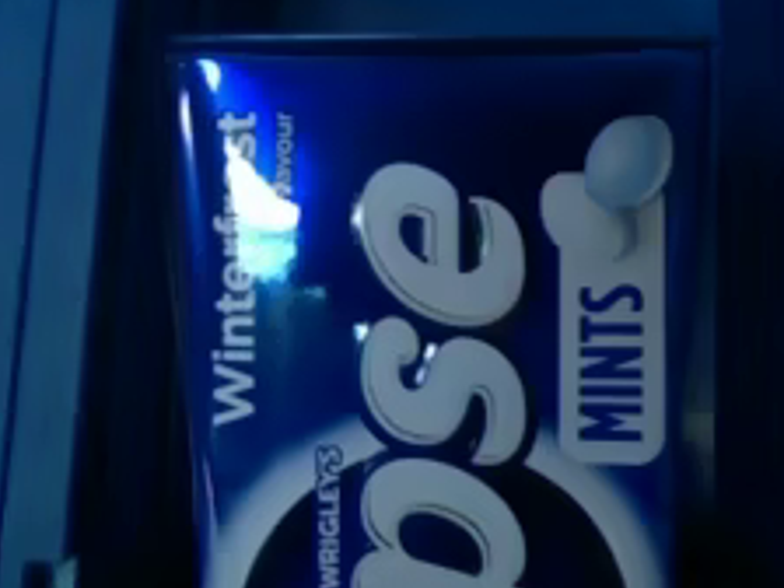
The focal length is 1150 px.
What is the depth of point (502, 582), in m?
0.072
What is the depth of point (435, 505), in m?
0.072
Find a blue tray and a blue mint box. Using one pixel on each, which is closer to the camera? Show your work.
Blue tray: at (96, 43), depth ≈ 12.7 cm
Blue mint box: at (442, 397), depth ≈ 7.2 cm
Comparison: 7.2 < 12.7
Closer to the camera: blue mint box
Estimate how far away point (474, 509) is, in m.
0.072
